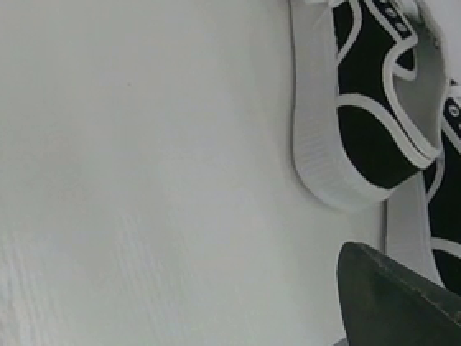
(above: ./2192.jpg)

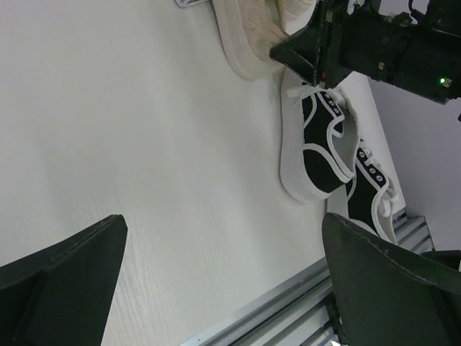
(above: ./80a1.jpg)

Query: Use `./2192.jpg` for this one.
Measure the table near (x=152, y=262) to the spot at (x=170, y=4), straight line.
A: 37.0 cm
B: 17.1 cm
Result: B: 17.1 cm
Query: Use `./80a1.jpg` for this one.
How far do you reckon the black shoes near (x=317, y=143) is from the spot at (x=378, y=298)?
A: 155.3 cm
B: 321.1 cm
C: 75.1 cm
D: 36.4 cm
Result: D: 36.4 cm
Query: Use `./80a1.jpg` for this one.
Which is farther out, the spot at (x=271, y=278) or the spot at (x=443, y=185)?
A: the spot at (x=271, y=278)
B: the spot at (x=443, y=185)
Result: B: the spot at (x=443, y=185)
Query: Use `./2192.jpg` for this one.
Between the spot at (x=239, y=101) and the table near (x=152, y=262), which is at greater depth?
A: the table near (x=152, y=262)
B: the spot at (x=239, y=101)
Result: B: the spot at (x=239, y=101)
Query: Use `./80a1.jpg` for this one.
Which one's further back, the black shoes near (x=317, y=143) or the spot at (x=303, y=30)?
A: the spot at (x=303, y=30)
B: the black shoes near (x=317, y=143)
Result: B: the black shoes near (x=317, y=143)
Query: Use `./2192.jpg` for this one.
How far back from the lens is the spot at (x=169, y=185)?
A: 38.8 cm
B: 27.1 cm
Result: A: 38.8 cm
